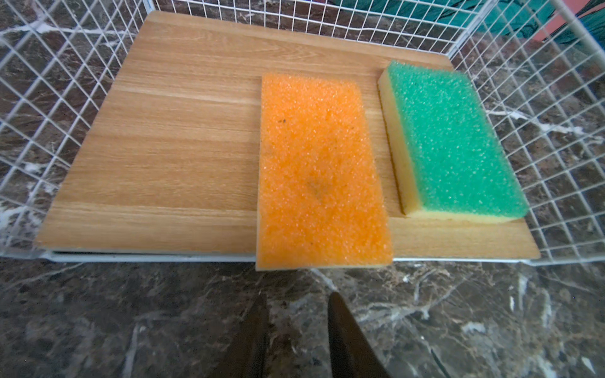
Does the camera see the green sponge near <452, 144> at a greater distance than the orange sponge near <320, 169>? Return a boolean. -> True
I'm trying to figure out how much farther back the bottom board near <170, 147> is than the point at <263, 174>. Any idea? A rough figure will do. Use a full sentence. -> Behind the point at <263, 174>, at a greater camera distance, sits the bottom board near <170, 147>, by 21 mm.
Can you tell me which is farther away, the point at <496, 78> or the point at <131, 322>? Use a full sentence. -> Between the point at <496, 78> and the point at <131, 322>, the one lying at greater depth is the point at <496, 78>.
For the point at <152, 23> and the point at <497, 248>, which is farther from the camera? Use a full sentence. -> From the camera's viewpoint, the farther of the point at <152, 23> and the point at <497, 248> is the point at <152, 23>.
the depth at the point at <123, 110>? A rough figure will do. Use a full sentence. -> The distance from the camera to the point at <123, 110> is 140 mm.
